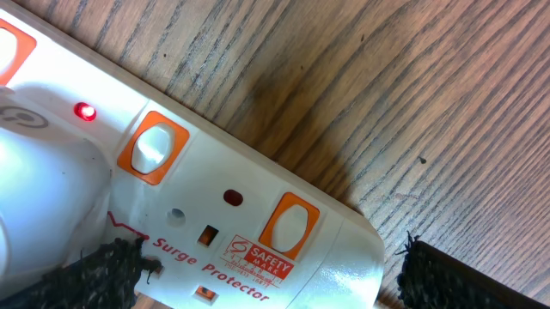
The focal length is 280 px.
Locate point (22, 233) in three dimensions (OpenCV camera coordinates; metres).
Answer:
(-0.055, 0.018, 0.061)

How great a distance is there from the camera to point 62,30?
10.5cm

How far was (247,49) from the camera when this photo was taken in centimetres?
10.7

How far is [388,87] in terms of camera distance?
11.2 cm

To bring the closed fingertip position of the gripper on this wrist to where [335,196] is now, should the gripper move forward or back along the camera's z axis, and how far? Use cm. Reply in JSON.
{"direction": "forward", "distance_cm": 2.9}

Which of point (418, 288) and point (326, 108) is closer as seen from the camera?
point (418, 288)

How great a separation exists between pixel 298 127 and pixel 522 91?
0.307ft

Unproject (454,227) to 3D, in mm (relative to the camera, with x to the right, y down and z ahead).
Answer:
(85, 35, 130)

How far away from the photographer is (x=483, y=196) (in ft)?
0.41

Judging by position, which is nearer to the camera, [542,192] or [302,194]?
[302,194]

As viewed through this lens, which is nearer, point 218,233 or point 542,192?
point 218,233

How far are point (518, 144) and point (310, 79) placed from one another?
0.10 meters

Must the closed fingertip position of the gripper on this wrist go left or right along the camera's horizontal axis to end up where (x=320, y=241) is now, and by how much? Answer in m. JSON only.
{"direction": "right", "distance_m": 0.018}

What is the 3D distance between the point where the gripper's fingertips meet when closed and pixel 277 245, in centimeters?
0.7

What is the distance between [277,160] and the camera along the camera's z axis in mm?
118

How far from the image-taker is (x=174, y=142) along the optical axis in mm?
95

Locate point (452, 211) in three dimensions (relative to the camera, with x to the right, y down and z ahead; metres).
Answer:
(0.083, 0.027, 0.128)

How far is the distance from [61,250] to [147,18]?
0.08 metres

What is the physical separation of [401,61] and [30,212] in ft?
0.41

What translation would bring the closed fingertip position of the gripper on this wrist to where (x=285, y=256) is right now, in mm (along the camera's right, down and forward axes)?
(5, 3, 8)

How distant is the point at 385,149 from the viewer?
0.390 feet

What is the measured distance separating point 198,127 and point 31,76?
0.05m

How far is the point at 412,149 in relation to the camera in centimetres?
11.9

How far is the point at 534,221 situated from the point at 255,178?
0.440 ft

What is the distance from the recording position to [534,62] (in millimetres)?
111
